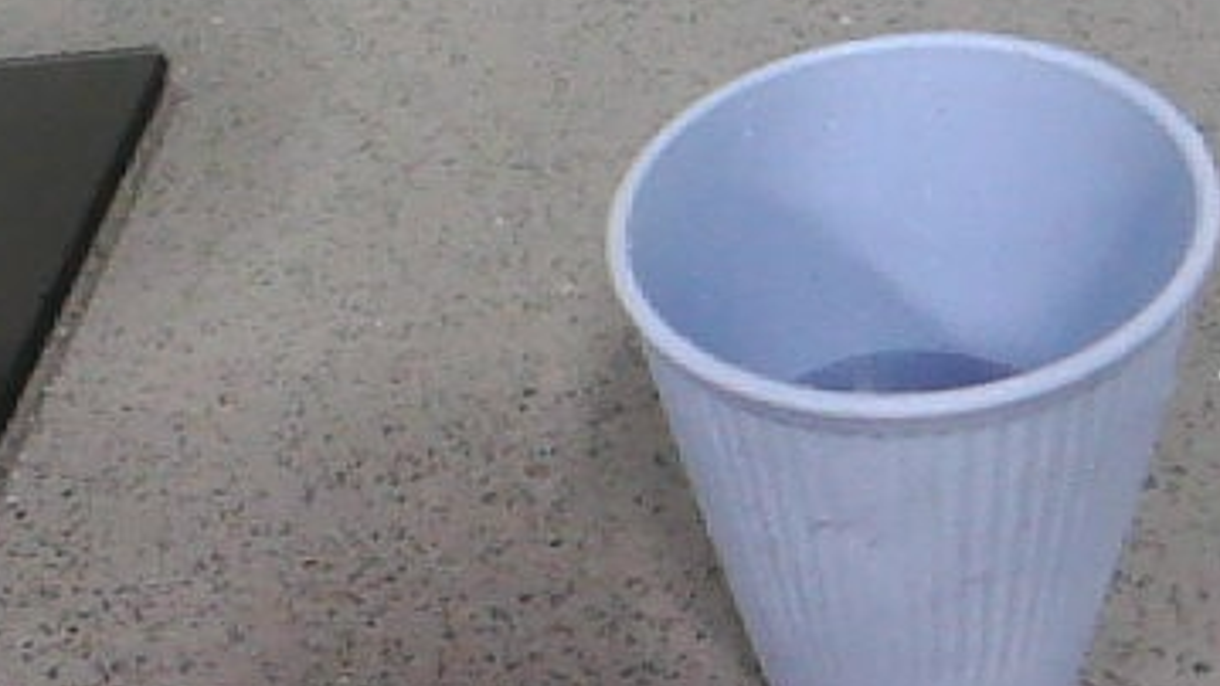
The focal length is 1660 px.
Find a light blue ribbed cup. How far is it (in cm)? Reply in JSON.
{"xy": [915, 259], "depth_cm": 27.7}
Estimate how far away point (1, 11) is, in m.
0.548
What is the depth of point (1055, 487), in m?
0.221
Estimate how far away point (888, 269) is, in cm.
27.9
